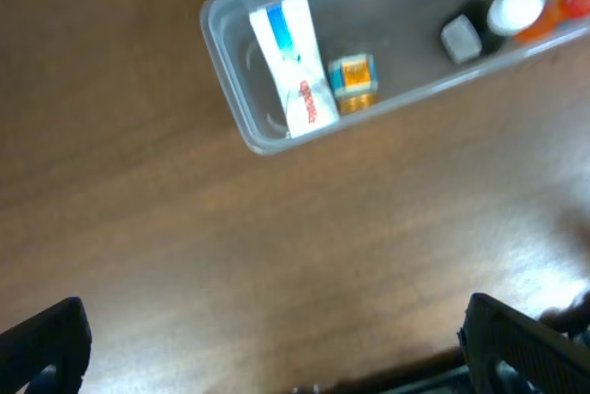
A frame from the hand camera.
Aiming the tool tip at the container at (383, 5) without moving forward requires 10.5 cm right and 5.8 cm up.
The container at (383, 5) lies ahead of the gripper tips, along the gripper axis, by 36.4 cm.
